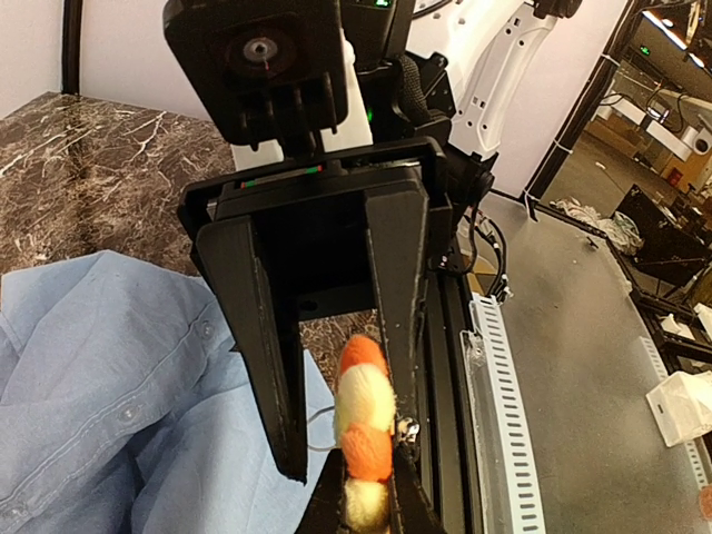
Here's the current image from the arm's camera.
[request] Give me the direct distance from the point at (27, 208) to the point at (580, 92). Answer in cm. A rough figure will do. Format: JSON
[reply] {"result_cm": 90}
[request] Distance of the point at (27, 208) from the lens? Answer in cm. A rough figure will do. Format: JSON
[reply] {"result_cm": 34}
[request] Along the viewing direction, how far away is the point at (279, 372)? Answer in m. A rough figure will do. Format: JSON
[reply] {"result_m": 0.10}
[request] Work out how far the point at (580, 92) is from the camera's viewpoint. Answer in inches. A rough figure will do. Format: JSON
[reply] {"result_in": 23}
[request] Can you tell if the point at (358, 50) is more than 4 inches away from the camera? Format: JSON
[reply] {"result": true}
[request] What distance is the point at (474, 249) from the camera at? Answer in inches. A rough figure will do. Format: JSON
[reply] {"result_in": 20}
